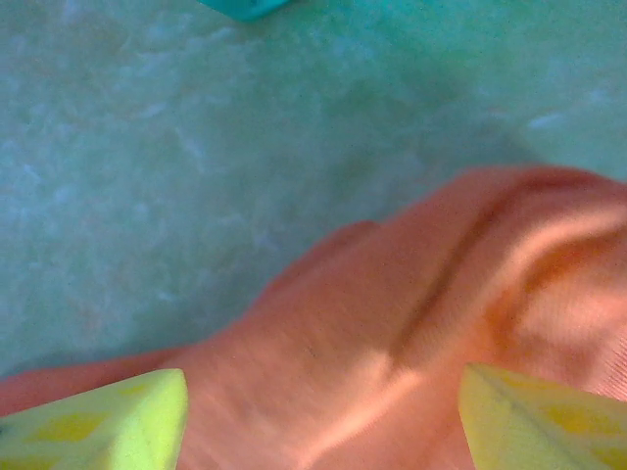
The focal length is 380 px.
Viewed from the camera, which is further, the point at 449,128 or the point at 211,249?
the point at 211,249

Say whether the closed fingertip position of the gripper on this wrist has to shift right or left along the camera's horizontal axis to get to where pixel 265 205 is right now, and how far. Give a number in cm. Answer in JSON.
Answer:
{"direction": "left", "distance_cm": 3.2}

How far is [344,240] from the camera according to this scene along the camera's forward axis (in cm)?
20.3

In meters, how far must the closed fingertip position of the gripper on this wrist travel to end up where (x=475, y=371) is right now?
0.035

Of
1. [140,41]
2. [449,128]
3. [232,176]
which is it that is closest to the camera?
[449,128]

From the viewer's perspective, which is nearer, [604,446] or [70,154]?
[604,446]

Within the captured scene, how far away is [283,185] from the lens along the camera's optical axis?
0.227 meters

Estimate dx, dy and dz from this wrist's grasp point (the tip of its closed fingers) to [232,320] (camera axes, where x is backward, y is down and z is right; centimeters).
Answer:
(-13.9, 1.5, -5.3)

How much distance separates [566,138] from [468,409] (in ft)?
0.494

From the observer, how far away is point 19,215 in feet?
0.997

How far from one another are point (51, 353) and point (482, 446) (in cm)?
30.8

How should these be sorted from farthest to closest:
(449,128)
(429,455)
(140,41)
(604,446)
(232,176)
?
(140,41), (232,176), (449,128), (429,455), (604,446)

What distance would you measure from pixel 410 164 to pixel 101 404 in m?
0.175

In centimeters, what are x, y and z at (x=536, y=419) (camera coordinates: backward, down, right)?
(-6.5, 3.1, 3.8)

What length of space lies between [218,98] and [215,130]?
0.022 m

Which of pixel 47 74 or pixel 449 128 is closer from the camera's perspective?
pixel 449 128

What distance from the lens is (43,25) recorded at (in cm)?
31.1

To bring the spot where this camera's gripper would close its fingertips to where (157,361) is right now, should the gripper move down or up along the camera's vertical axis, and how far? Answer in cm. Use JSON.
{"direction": "down", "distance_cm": 4.4}

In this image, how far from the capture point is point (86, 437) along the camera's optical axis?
0.064m

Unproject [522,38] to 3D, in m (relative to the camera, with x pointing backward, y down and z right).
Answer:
(-0.190, -0.099, 0.104)

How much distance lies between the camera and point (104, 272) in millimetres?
269

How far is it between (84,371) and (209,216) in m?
0.140

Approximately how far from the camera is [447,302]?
13.5 centimetres

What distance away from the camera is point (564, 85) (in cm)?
18.2

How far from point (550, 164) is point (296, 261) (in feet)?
0.453

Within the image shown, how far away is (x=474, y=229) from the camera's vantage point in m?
0.137

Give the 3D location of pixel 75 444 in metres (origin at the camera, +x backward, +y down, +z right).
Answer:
(-0.062, 0.034, -0.040)
